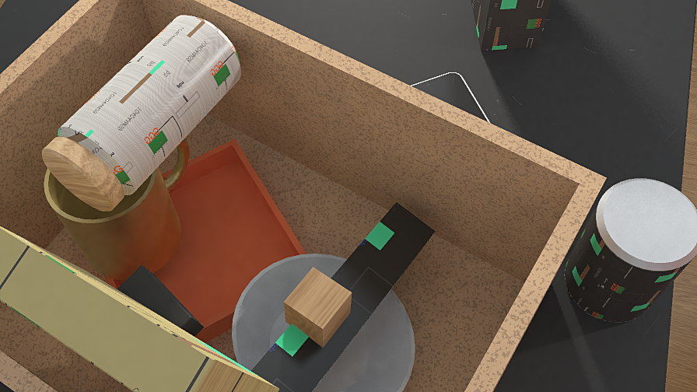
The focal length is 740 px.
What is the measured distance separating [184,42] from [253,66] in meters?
0.078

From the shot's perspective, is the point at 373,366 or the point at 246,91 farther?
the point at 246,91

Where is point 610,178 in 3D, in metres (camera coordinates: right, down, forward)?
(0.236, -0.016, 0.664)

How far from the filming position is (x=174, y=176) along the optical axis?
2.015ft

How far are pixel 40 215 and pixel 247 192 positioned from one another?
0.174 m

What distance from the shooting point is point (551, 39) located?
2.451ft

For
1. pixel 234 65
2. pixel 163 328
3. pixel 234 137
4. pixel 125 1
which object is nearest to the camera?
pixel 163 328

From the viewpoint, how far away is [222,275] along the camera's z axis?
623mm

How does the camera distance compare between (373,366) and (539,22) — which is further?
(539,22)

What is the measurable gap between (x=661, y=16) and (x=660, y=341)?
1.152 ft

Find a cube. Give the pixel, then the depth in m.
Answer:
[317,306], 0.477 m

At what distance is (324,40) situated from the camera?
2.481 feet

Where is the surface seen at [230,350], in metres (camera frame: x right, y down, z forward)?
(-0.095, 0.124, 0.594)

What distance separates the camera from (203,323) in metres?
0.577

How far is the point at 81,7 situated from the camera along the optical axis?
0.557m

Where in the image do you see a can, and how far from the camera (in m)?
(632, 249), 0.509 m

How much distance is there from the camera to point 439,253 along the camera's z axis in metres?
0.630

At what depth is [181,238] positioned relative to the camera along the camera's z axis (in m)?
0.642

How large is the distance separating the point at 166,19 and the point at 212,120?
0.414ft

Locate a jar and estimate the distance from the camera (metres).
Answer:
(143, 113), 0.492 metres
